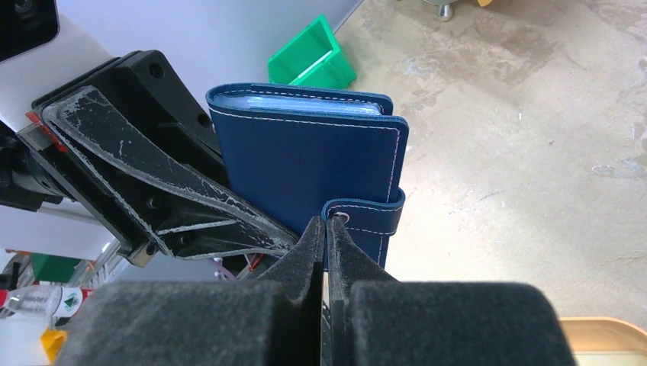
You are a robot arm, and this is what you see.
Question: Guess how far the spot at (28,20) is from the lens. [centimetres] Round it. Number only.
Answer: 13

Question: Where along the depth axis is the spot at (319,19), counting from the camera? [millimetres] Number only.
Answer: 603

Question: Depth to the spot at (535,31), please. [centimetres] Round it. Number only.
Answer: 45

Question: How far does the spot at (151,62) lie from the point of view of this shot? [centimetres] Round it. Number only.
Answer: 16

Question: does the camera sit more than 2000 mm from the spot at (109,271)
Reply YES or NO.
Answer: NO

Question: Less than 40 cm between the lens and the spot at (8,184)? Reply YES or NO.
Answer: YES

